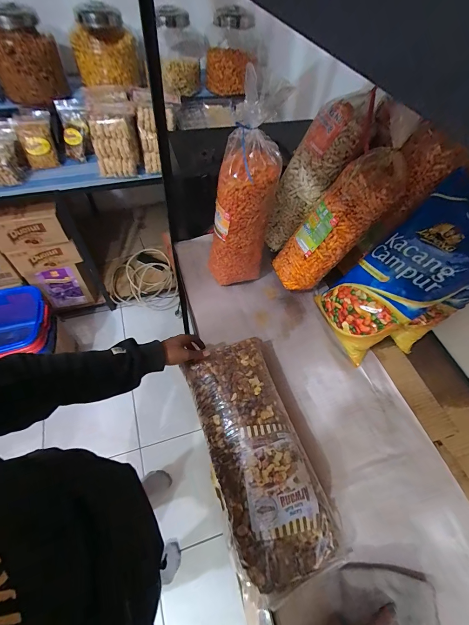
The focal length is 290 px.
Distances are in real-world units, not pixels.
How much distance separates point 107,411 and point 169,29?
168.4cm

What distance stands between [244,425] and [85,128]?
1376 millimetres

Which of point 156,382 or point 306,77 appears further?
point 156,382

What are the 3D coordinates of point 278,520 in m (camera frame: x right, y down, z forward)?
(0.071, 0.340, 0.476)

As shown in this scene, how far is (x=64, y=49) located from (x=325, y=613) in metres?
1.958

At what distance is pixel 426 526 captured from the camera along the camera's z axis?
0.578 m

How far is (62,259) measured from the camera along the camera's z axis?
4.452ft

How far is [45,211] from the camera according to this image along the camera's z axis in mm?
1146

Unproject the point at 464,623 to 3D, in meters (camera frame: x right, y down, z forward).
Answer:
(0.391, 0.530, 0.504)

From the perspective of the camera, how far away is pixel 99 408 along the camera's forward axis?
4.384 feet

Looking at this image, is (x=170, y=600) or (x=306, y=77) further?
(x=306, y=77)

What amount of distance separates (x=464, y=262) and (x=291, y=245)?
394 millimetres

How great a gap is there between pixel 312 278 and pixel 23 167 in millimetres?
1240

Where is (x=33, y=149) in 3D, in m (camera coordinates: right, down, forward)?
(-0.813, -0.656, 1.163)

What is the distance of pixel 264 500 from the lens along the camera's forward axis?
1.609 feet

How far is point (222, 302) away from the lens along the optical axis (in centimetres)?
85.4

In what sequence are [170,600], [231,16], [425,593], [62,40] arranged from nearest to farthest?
[425,593] < [170,600] < [62,40] < [231,16]

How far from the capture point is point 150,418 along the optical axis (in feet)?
5.338

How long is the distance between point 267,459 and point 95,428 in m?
1.080

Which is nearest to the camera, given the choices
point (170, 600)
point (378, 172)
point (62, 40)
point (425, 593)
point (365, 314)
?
point (425, 593)

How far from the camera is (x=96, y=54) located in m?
1.181

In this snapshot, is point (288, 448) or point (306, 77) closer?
point (288, 448)

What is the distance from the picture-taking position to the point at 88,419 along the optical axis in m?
1.310
